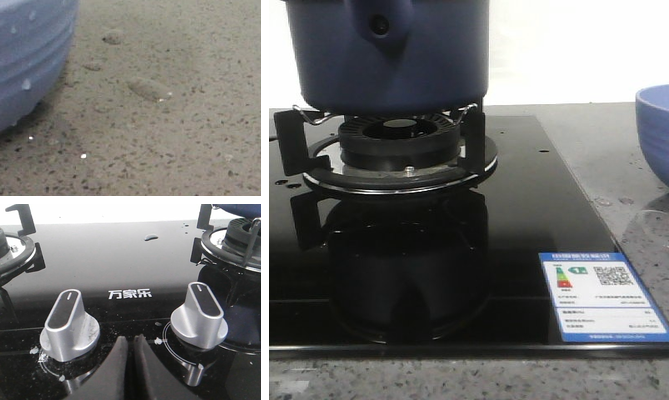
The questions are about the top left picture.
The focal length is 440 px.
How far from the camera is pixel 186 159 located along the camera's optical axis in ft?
0.616

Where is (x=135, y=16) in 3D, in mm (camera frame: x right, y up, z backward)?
(4, 56, -311)

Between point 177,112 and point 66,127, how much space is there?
5.4 centimetres

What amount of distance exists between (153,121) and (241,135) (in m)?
0.041

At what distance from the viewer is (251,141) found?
0.647ft

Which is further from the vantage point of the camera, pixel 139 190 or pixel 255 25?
pixel 255 25

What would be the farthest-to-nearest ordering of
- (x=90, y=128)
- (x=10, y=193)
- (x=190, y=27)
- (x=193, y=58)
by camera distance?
(x=190, y=27) > (x=193, y=58) > (x=90, y=128) > (x=10, y=193)

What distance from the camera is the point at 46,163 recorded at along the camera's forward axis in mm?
187

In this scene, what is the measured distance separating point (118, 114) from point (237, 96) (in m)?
0.063

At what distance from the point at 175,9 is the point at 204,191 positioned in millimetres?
179

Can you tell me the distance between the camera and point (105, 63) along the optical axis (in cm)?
25.7

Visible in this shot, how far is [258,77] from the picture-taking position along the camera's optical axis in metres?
0.242

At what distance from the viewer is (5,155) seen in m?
0.192

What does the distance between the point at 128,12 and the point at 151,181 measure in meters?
0.170

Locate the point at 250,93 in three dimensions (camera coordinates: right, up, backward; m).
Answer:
(0.062, 0.002, -0.228)

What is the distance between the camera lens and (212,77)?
0.796ft

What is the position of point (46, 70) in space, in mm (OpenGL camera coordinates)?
(-33, 11, -175)

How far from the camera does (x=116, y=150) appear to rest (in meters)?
0.193

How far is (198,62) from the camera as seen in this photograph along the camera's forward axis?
257mm

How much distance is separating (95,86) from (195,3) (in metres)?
0.130

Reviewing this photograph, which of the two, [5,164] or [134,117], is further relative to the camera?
[134,117]

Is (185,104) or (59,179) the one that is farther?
(185,104)

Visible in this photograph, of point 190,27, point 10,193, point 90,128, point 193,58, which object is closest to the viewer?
point 10,193
